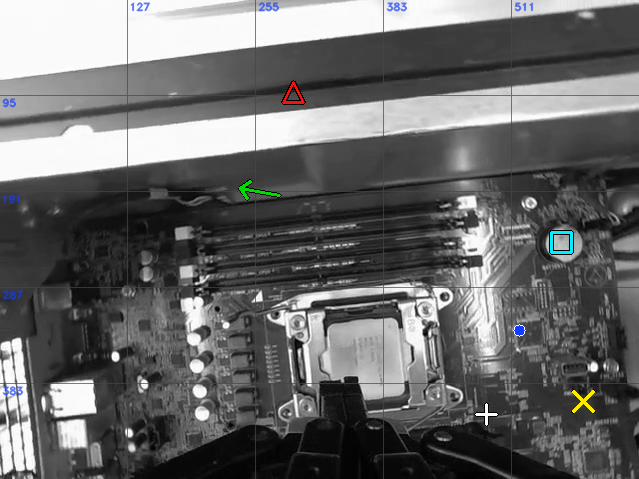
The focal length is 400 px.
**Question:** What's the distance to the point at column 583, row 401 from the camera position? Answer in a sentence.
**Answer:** It's roughly 0.218 m from the lens.

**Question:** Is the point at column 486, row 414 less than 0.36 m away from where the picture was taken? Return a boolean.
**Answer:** true

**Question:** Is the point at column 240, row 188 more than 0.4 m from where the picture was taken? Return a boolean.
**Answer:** false

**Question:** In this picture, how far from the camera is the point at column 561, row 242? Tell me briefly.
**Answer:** 0.212 m, roughly.

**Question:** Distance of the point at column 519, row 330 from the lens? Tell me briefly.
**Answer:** About 0.218 m.

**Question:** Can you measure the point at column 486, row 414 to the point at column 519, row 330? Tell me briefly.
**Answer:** Around 0.050 m, point to point.

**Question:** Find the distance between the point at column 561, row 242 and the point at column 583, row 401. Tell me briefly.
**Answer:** Close to 0.090 m.

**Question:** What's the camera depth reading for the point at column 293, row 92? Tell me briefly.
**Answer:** Close to 0.071 m.

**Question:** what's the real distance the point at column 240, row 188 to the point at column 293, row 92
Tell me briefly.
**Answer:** 0.133 m

